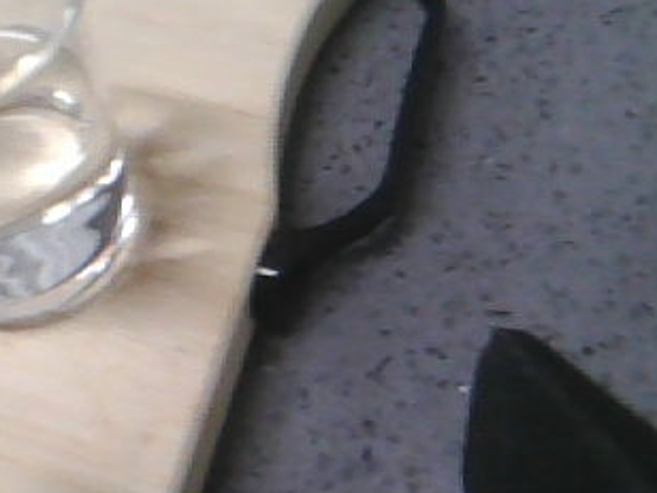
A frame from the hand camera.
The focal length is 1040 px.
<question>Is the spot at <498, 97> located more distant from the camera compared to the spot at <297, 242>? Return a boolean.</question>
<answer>true</answer>
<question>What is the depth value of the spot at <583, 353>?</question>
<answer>194 millimetres</answer>
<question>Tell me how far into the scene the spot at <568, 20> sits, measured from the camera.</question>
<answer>240 millimetres</answer>
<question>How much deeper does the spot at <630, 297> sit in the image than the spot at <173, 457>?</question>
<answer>38 millimetres</answer>
